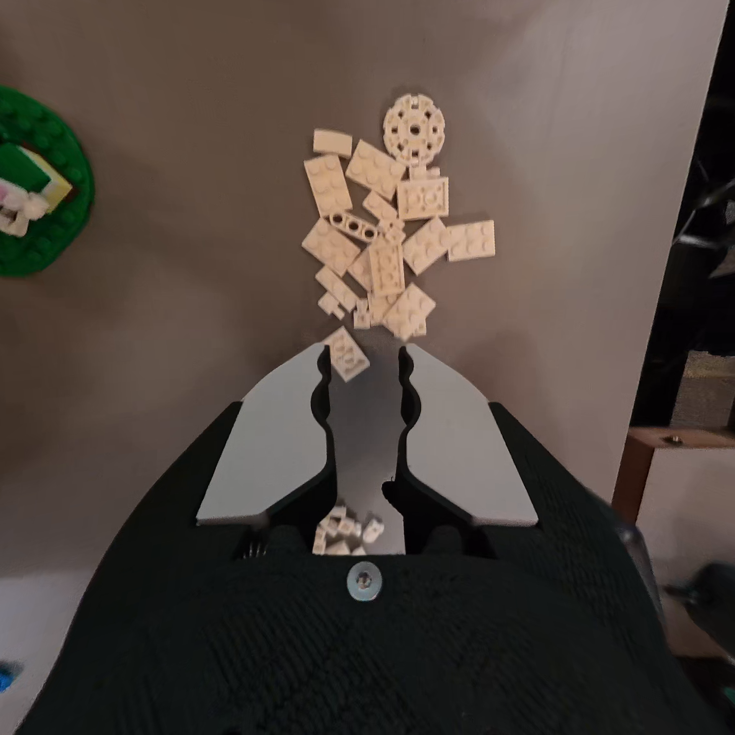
What's the distance from my viewpoint to pixel (725,512)?
A: 31.1 centimeters
B: 13.8 centimeters
C: 20.7 centimeters
D: 9.2 centimeters
Answer: C
How much distance lies between pixel (595,31) and pixel (725,512), point to point?
A: 29.3 centimeters
B: 18.6 centimeters
Answer: A
How far is pixel (449,9) from where the picture was taken?
A: 3.8 centimeters
B: 25.3 centimeters
C: 13.4 centimeters
D: 7.1 centimeters
Answer: C
Could you estimate how far pixel (37,137) is from the camera?
A: 3.0 centimeters
B: 26.5 centimeters
C: 12.8 centimeters
D: 6.2 centimeters
Answer: C
i need the depth for pixel (595,31)
A: 14.0 centimeters
B: 57.3 centimeters
C: 35.9 centimeters
D: 22.4 centimeters
Answer: A
How far does the camera sit from pixel (286,87)?
A: 13.6 centimeters
B: 28.7 centimeters
Answer: A
Camera-to-pixel (673,447) range?
A: 19.3 centimeters
B: 10.4 centimeters
C: 3.0 centimeters
D: 5.6 centimeters
Answer: A
What's the z-distance of pixel (598,13) from the camera?
A: 28.7 centimeters
B: 13.9 centimeters
Answer: B
